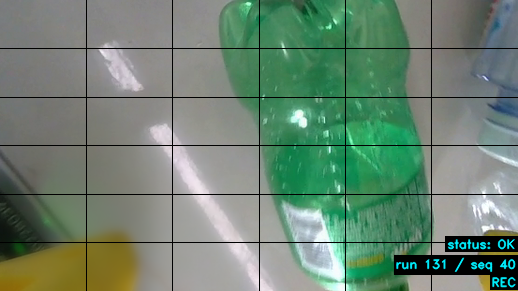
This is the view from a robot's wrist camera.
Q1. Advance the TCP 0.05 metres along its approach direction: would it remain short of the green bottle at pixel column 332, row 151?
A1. no

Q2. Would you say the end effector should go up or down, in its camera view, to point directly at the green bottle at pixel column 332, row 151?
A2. The answer is up.

